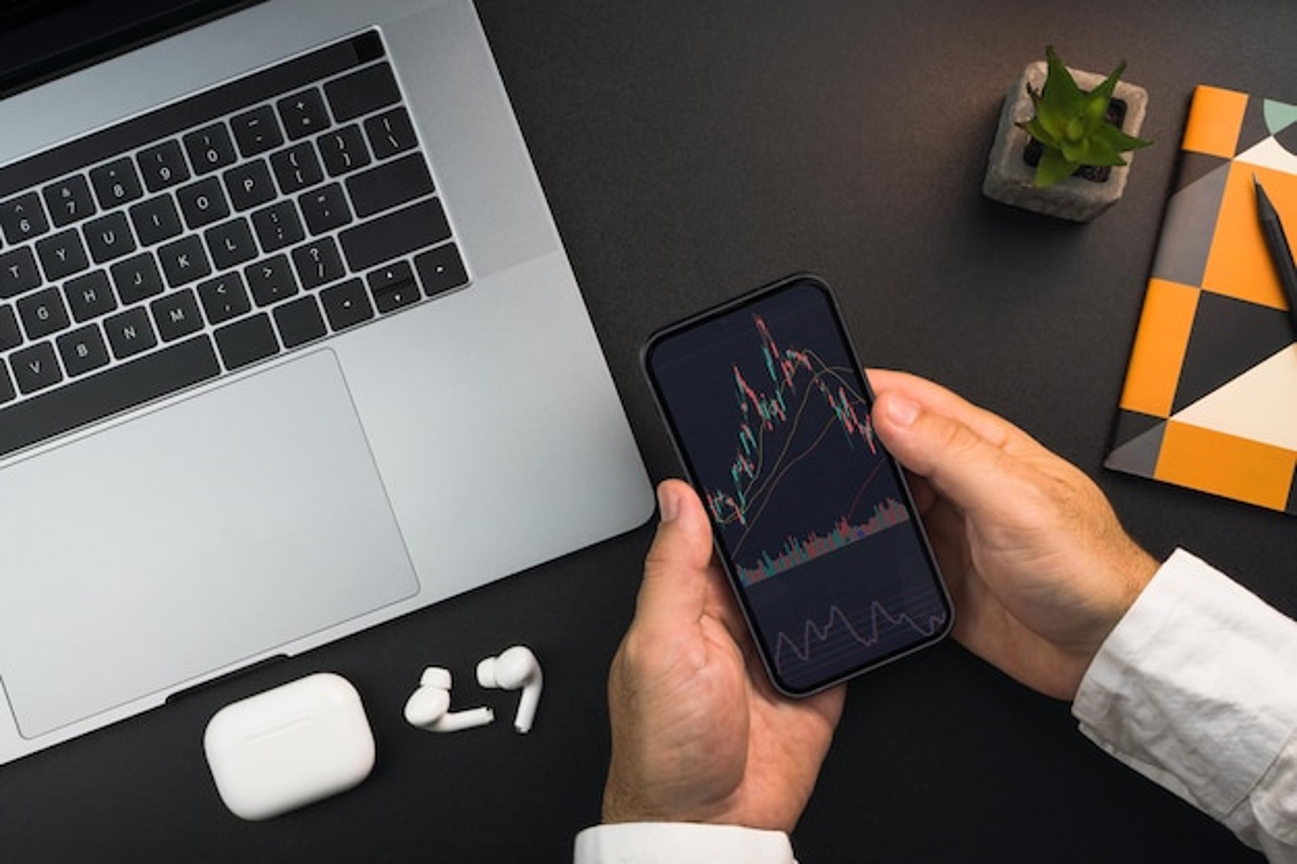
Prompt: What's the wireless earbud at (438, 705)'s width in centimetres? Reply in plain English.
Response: 2.3 cm

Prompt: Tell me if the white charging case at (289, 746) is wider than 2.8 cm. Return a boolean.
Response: true

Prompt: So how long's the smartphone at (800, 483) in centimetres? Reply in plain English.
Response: It's about 13.9 cm long.

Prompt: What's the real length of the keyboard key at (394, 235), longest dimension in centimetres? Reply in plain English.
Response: 3.8 cm, roughly.

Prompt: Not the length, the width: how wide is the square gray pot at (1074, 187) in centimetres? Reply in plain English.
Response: 5.5 cm or so.

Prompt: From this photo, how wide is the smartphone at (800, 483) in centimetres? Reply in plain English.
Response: 6.6 cm, roughly.

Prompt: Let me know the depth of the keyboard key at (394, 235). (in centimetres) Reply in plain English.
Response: That's 55.7 cm.

